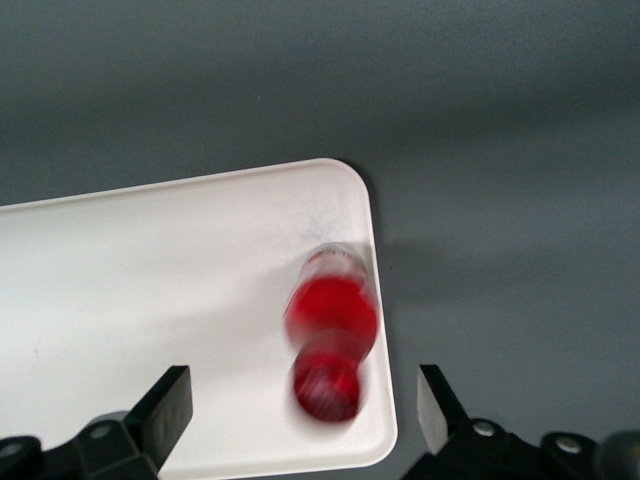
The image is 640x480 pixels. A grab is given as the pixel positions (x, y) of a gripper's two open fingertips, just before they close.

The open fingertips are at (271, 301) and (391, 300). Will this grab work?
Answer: No

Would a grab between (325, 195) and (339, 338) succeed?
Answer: No

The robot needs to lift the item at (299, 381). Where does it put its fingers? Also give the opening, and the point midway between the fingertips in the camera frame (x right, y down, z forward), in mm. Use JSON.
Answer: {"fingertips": [[270, 344], [388, 350]], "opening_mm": 55, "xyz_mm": [2, 50, 178]}

